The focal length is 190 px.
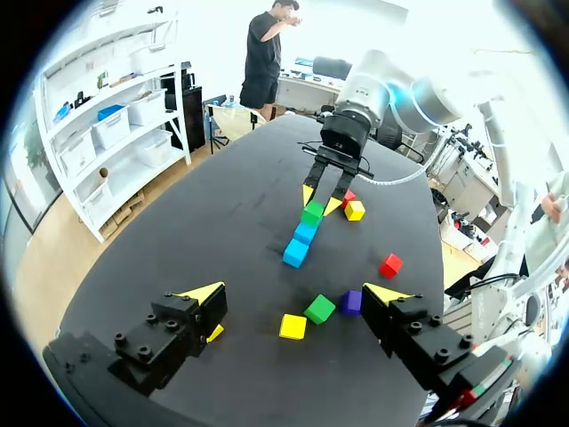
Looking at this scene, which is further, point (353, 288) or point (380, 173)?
point (380, 173)

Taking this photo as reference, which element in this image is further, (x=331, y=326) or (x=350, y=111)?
(x=350, y=111)

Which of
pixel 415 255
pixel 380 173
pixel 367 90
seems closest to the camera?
pixel 367 90

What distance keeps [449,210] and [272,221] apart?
6.744ft

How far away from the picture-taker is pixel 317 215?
1.001ft

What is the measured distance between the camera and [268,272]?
0.950ft

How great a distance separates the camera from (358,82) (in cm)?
25.7

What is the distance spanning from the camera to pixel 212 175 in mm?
420

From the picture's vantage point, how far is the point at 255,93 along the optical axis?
1237 mm

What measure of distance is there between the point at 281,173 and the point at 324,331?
36.4cm

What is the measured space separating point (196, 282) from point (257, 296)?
10.1 cm

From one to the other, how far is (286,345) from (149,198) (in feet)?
5.348

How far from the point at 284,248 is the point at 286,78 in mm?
2653

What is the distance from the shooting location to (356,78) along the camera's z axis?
0.259 m

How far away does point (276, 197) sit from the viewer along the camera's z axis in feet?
1.326

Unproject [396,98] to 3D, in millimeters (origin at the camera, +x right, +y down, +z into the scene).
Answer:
(191, -221, 256)

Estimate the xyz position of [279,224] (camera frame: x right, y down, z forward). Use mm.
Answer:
(-26, 14, 356)

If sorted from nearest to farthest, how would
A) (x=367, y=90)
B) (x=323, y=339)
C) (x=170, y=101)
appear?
(x=323, y=339), (x=367, y=90), (x=170, y=101)

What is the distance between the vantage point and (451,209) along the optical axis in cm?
150.0

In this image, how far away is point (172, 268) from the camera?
0.258 m

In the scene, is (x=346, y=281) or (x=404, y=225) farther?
(x=404, y=225)

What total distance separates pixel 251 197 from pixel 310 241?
16.2 centimetres

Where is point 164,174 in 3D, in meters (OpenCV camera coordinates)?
(-1.247, -0.412, 1.465)
